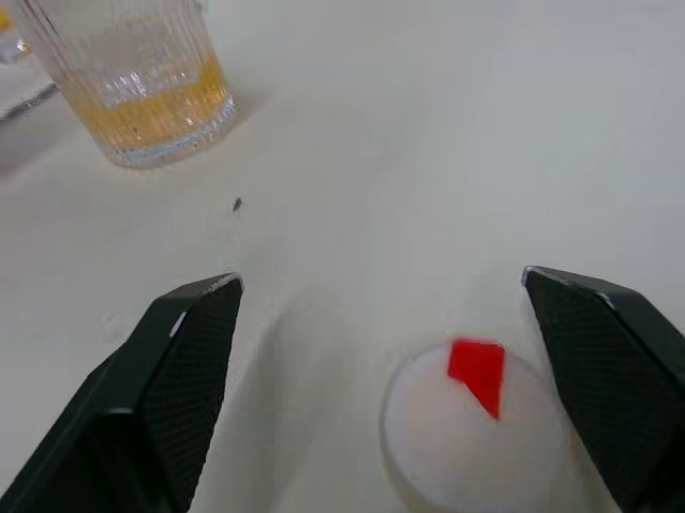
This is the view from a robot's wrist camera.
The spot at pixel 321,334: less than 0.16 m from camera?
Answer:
Yep
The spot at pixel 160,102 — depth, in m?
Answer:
0.175 m
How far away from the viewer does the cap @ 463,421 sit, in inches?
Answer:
3.4 in
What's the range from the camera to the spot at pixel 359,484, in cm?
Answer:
9.0 cm
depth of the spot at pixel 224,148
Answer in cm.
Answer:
19.9 cm
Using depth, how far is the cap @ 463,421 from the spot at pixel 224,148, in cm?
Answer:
16.3 cm
